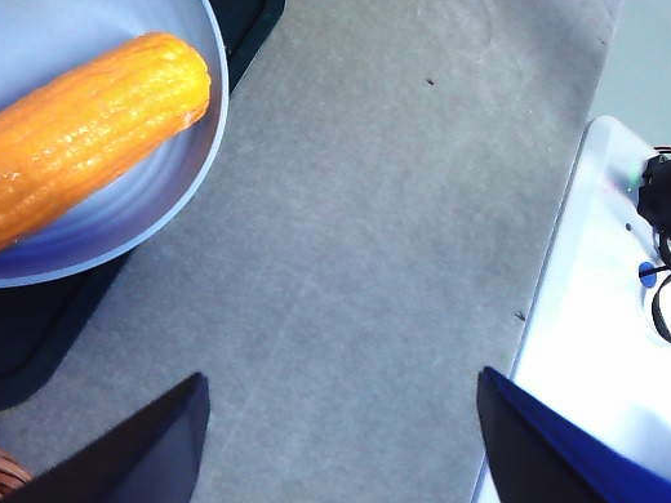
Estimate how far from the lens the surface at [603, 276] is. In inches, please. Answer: 16.2 in
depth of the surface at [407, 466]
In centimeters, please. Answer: 31.9 cm
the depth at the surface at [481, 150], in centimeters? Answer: 38.9 cm
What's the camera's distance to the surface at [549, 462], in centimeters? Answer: 8.7 cm
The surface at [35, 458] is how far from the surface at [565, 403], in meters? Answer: 0.301 m
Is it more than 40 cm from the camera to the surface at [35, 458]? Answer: no
